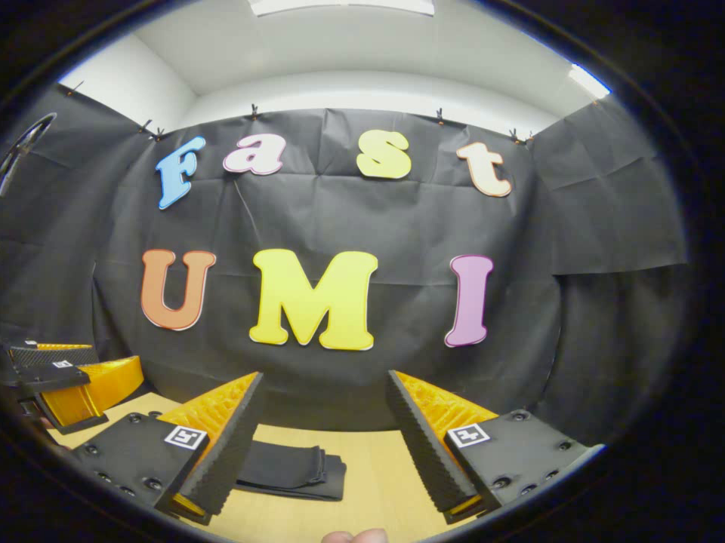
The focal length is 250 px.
From this vantage point, how far off is the surface at <463, 231>, in cm? Answer: The depth is 65.6 cm.
camera to the surface at <258, 249> distance pls
(in cm) Answer: Its depth is about 63.1 cm.
Length of the straight line joining the surface at <211, 230> and the surface at <319, 271>, in cm? Answer: My estimate is 37.0 cm.
What's the distance from my viewpoint to the surface at <319, 271>, in cm? Answer: 63.7 cm.
Please report the distance between the lens and the surface at <211, 230>. (in cm) Answer: I'd say 62.5 cm.
Please determine how far apart the surface at <443, 288> and the surface at <258, 249> are. (in cm) Answer: About 52.8 cm.
How far off is the surface at <443, 288> from whoever took this picture, in cm? Answer: Its depth is about 64.1 cm.
How far would I have to move to get from the surface at <463, 231> to the surface at <504, 188> in a straight line, in cm? Answer: The distance is about 28.1 cm.
